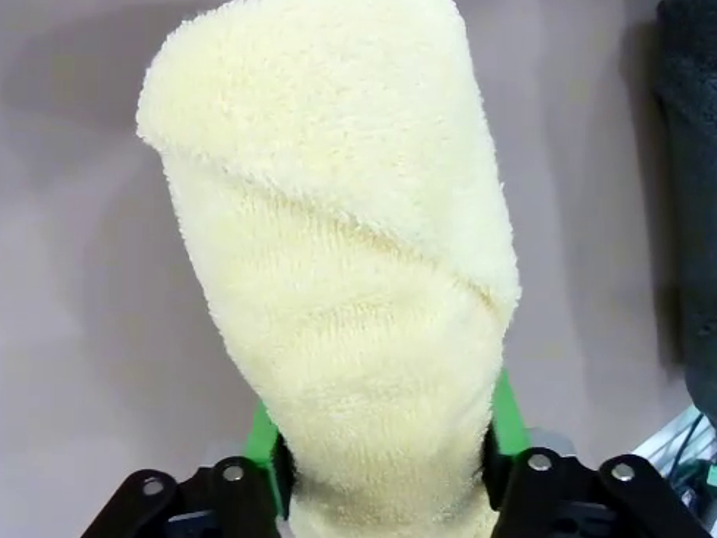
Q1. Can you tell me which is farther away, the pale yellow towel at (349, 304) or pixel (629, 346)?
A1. pixel (629, 346)

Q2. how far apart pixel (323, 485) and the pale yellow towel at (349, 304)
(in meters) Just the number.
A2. 0.048

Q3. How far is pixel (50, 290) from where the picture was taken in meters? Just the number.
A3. 0.145

